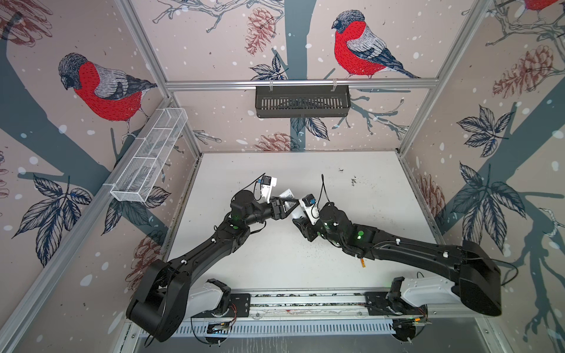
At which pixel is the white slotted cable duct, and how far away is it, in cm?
(388, 328), 70.5 cm
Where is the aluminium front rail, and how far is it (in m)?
(281, 306), 0.761 m
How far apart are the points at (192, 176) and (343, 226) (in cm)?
95.8
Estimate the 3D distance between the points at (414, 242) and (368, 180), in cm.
62.6
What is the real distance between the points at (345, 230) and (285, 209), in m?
0.205
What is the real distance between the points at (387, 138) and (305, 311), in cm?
96.8
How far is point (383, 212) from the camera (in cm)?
98.9
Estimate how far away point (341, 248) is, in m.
0.879
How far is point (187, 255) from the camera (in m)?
0.491
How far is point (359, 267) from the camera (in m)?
0.829
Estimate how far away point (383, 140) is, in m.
1.230
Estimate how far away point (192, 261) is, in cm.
47.6
